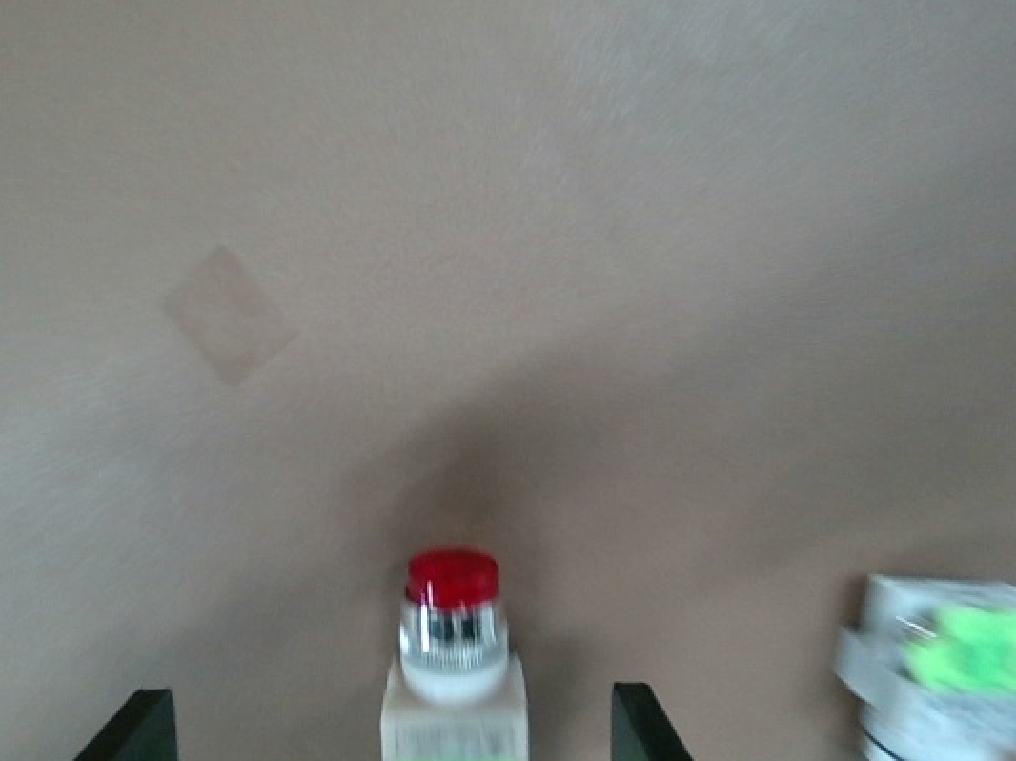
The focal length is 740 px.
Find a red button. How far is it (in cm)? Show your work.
Position in the image: (448, 578)
Endpoints: (408, 579), (498, 579)
Size in the image = 498 - 408 = 90 px
Real size ≈ 2.2 cm
Distance from the camera = focal length × real size / size in the image = 740 × 2.2 / 90 = 18.1 cm
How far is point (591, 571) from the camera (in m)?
0.199
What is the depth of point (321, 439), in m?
0.194
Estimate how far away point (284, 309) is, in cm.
18.8
